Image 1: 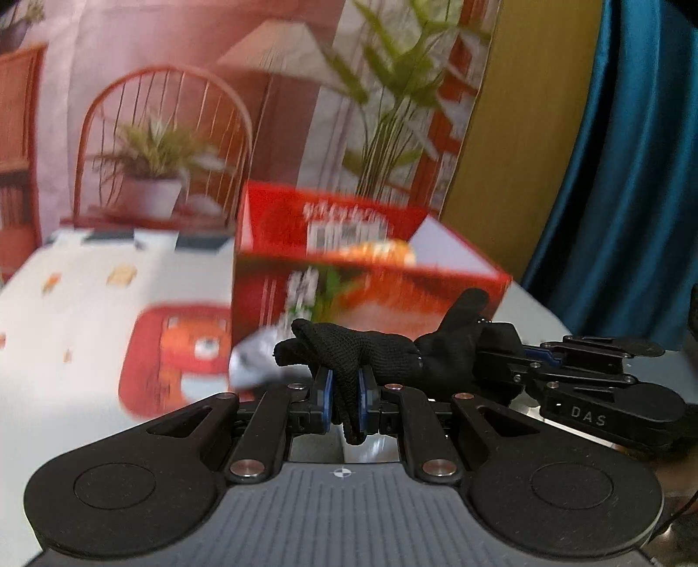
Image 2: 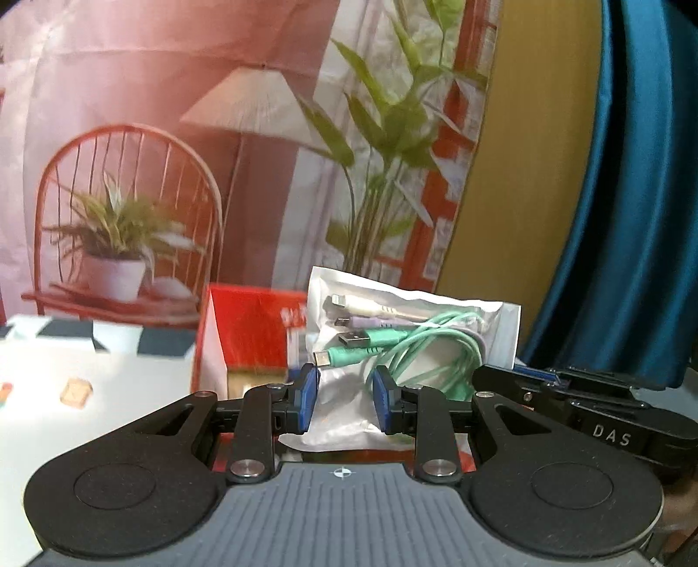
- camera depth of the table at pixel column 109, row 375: 32.4 centimetres
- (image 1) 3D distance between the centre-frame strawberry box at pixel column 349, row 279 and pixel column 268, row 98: 48.8 centimetres
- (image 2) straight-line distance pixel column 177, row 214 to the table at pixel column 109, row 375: 30.5 centimetres
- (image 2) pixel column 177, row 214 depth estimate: 51.0 centimetres
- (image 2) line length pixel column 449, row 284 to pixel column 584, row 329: 34.3 centimetres
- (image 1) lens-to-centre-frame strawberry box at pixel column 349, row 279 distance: 28.5 centimetres
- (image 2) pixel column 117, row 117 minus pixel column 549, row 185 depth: -28.8 centimetres
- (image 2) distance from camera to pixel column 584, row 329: 53.7 centimetres
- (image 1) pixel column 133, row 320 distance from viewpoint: 31.2 centimetres
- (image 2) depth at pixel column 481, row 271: 74.6 centimetres
